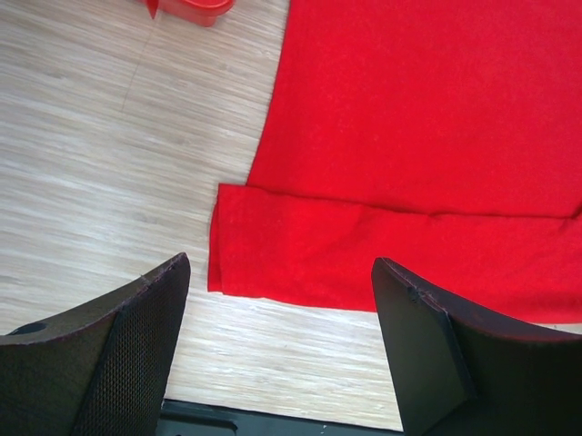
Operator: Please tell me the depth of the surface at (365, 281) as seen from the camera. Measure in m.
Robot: The surface at (365, 281) sits about 0.334 m away.
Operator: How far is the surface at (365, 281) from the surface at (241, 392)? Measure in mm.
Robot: About 154 mm.
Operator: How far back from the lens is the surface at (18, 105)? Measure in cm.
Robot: Estimated at 26.6 cm.
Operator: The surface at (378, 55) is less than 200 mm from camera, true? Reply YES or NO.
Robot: NO
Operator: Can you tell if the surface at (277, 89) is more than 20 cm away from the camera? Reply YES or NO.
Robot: YES
